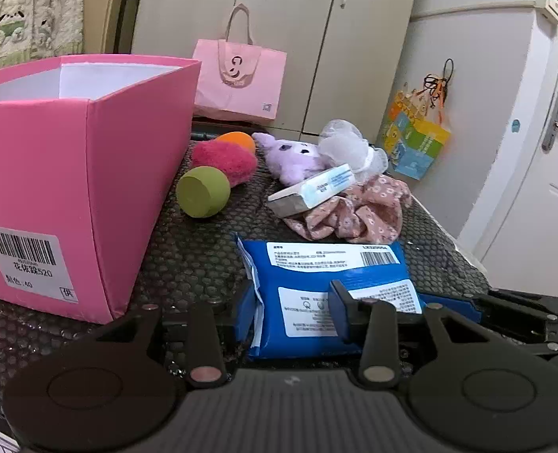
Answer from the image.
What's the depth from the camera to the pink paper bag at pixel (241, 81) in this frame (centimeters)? I'd estimate 86.9 centimetres.
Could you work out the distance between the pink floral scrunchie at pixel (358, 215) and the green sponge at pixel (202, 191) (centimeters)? Approximately 12.3 centimetres.
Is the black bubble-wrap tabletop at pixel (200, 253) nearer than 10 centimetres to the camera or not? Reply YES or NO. NO.
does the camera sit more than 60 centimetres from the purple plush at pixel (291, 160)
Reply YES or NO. NO.
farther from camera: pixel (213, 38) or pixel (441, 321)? Pixel (213, 38), I'd say.
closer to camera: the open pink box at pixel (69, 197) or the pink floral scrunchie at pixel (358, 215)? The open pink box is in front.
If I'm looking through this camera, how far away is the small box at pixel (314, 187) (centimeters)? About 23.4 centimetres from the camera.
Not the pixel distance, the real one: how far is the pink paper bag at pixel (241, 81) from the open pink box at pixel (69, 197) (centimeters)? ~90.9 centimetres
